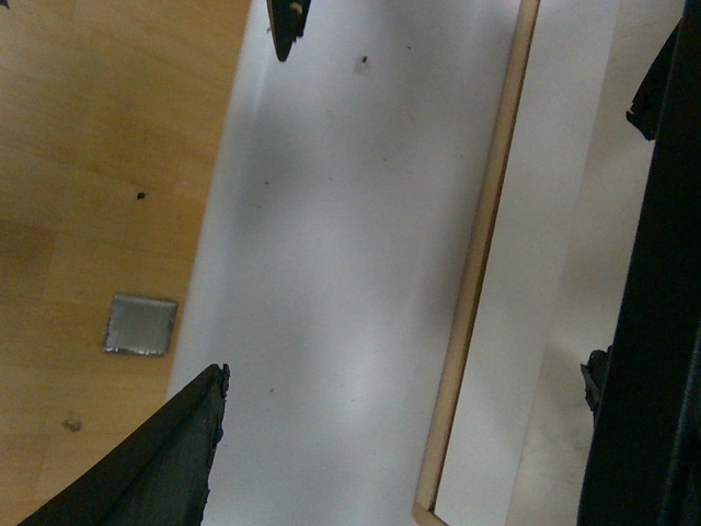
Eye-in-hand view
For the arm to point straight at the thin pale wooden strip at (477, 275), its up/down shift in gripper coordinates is 7.0cm down.
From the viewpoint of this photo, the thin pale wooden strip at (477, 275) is 27.2cm away.
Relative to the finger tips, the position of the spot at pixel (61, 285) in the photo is higher.
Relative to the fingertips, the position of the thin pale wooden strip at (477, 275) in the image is higher.
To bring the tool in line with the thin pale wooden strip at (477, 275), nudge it right.
